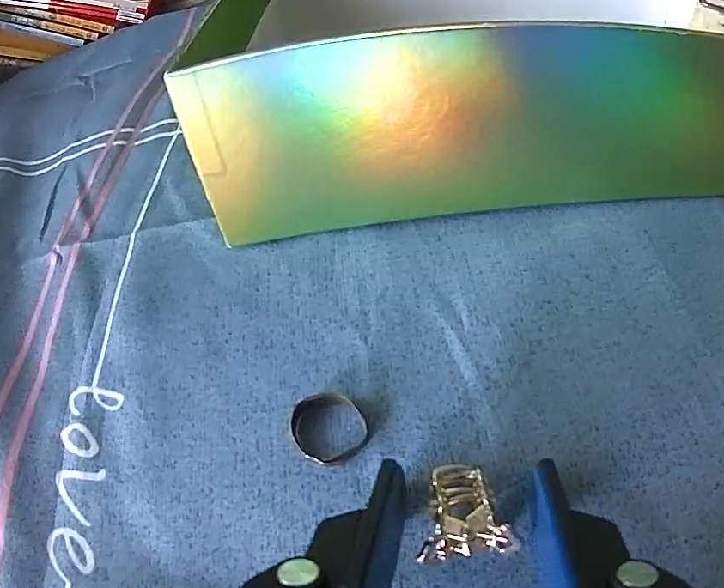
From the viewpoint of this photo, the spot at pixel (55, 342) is 184 mm away.
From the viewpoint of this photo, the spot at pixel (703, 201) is 180 mm away.
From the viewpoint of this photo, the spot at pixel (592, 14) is 300 mm away.
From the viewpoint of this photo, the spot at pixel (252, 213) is 183 mm away.
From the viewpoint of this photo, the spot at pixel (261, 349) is 165 mm away.
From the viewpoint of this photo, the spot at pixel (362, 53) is 139 mm away.
